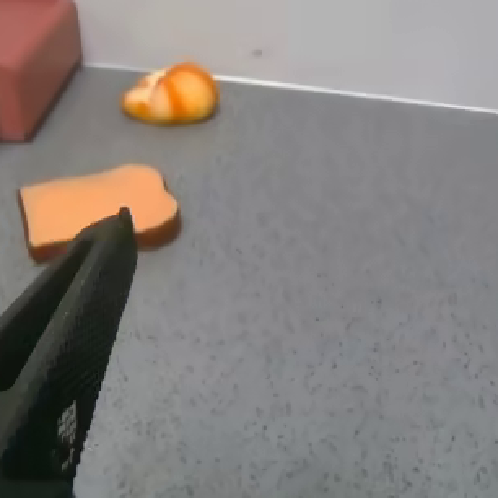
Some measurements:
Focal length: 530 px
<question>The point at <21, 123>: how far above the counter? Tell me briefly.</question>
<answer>It's 2.5 cm up.</answer>
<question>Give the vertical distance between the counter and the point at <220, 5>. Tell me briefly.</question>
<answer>It's 9.0 cm up.</answer>
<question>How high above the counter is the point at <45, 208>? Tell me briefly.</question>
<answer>Its height is 2.2 cm.</answer>
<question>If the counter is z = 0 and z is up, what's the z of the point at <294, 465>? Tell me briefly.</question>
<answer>It's 0.0 cm up.</answer>
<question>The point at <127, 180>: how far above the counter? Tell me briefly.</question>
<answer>Its height is 2.4 cm.</answer>
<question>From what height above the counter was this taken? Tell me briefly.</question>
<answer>The camera is at 28.3 cm.</answer>
